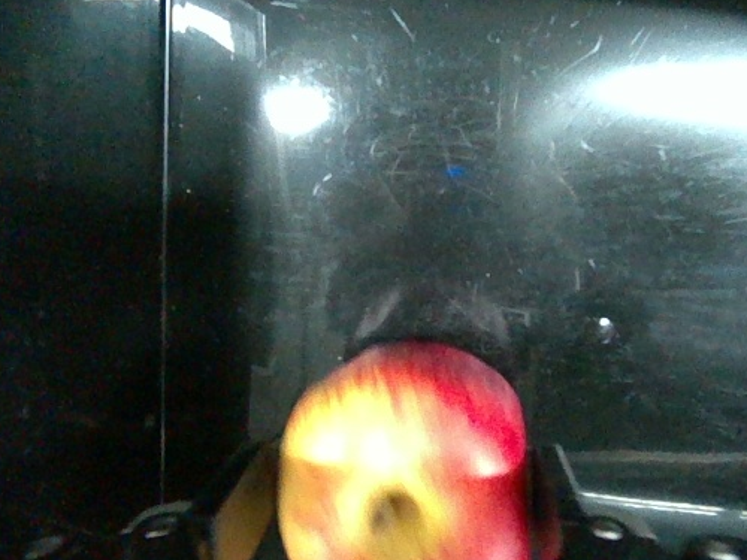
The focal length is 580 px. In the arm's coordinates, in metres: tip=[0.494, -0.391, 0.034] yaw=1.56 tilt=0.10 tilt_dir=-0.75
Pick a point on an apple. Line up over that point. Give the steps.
Apple: at (404, 511)
Going straight down, the gripper lands at: (400, 491)
Offset right in the image ≈ 0.006 m
Offset up in the image ≈ 0.012 m (measured in the arm's xy plane; from this camera angle, the point appears below the landing spot)
Image right, in the arm's axes = (cos(yaw), sin(yaw)) = (cos(1.56), sin(1.56)) = (0.011, 1.000)
Image up, in the arm's axes = (-sin(yaw), cos(yaw)) = (-1.000, 0.011)
Move = offset right × image right + offset up × image up = 0.006 × (0.011, 1.000) + 0.012 × (-1.000, 0.011) = (-0.012, 0.006) m
New position = tip + move = (0.494, -0.391) + (-0.012, 0.006) = (0.482, -0.385) m
Distance to move = √((-0.012)² + 0.006²) = 0.013 m
Lined up already (within 0.02 m)? 0.013 < 0.02, so yes
